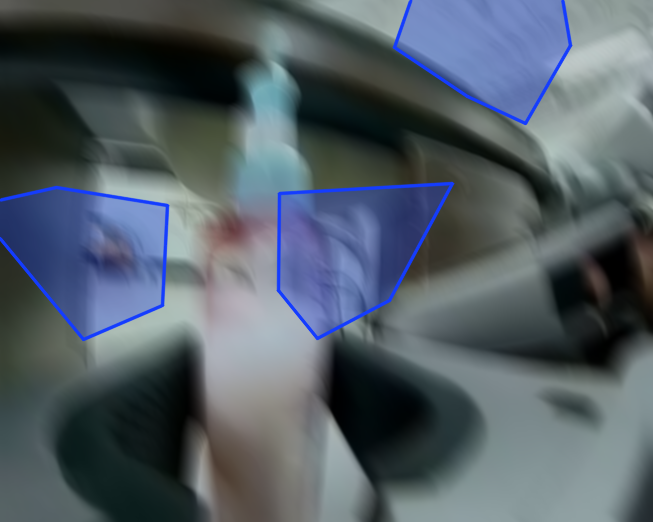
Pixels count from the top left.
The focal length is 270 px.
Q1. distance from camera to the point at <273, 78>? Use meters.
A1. Around 0.08 metres.

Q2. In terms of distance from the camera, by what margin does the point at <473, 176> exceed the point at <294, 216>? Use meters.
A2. About 0.20 metres.

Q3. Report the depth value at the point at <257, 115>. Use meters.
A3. Approximately 0.08 metres.

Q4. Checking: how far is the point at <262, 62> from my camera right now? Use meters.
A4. Close to 0.14 metres.

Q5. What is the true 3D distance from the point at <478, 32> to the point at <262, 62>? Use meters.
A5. I'd say 3.60 metres.

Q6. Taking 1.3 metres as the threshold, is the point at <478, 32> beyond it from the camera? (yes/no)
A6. Yes

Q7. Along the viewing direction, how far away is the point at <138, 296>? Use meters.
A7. 1.96 metres, roughly.

